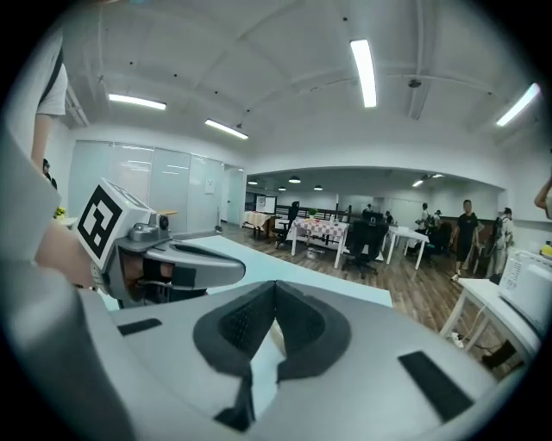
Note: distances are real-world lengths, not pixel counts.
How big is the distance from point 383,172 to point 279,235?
4.107 m

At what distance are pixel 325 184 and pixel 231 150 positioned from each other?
12.058ft

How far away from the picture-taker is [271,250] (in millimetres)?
2808

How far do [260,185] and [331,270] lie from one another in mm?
4519

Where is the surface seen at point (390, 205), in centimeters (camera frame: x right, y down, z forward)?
(409.9, -48.9, 379.2)

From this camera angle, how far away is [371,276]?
1.778m

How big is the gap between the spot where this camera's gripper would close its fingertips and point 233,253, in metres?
0.673

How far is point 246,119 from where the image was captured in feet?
10.678

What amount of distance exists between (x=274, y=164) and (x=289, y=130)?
3.807 feet

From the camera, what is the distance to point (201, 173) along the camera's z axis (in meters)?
3.443

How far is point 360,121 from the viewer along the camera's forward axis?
2351 millimetres

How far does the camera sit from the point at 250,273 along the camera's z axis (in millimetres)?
534

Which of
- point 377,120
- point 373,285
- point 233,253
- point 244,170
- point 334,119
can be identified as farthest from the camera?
point 244,170

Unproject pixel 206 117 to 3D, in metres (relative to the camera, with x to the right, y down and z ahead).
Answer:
(-2.006, -2.936, 2.934)

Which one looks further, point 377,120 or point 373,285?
point 377,120

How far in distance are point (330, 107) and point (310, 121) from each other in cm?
74.2

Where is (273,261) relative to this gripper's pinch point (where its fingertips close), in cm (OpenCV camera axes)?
(-0.5, 17.4, 57.1)

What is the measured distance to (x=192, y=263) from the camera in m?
0.114

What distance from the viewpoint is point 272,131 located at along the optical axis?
387.7 centimetres

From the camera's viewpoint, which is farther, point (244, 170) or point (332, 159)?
point (244, 170)

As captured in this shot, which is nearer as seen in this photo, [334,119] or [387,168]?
[387,168]

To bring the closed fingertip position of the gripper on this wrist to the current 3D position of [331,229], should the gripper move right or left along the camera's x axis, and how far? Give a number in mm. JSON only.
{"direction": "right", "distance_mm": 937}

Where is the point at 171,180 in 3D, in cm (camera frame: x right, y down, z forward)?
(-277.9, -102.5, 283.7)

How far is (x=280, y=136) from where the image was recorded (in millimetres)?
3705

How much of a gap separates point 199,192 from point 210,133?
1871 millimetres

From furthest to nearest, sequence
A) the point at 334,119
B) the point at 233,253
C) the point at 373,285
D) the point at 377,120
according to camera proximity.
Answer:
1. the point at 334,119
2. the point at 377,120
3. the point at 373,285
4. the point at 233,253

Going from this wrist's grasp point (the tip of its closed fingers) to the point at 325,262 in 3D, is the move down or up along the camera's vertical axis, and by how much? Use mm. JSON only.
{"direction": "down", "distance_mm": 767}
